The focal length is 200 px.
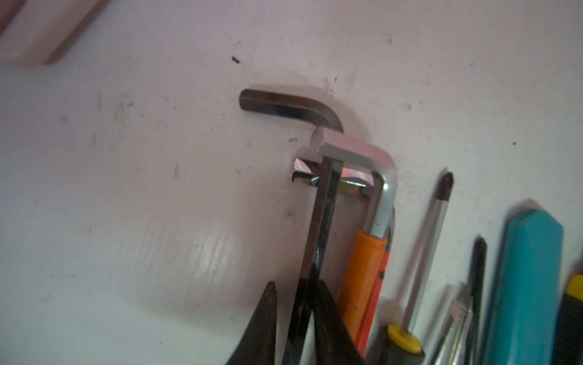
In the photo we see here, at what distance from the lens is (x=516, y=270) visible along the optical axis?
0.324 feet

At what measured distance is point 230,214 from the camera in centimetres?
9.3

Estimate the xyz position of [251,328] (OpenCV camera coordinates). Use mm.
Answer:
(-14, 46, 67)

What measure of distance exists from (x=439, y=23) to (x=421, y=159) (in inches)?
2.20

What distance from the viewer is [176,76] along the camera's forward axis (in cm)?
8.5

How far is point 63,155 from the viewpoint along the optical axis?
85 mm

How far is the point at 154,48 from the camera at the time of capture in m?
0.08

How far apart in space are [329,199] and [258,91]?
51 mm

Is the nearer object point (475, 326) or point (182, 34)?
point (182, 34)

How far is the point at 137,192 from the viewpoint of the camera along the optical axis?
3.50 inches

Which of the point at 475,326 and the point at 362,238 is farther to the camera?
the point at 475,326

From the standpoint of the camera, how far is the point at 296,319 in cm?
8.9

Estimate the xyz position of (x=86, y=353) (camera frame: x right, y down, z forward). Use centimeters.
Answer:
(-9.7, 7.6, 9.5)

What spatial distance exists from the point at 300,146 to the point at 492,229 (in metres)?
0.10

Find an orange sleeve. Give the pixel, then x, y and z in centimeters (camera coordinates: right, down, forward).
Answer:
(363, 277), at (2.8, 3.7, 8.1)

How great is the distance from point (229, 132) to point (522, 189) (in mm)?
144

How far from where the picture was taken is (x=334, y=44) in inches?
3.46
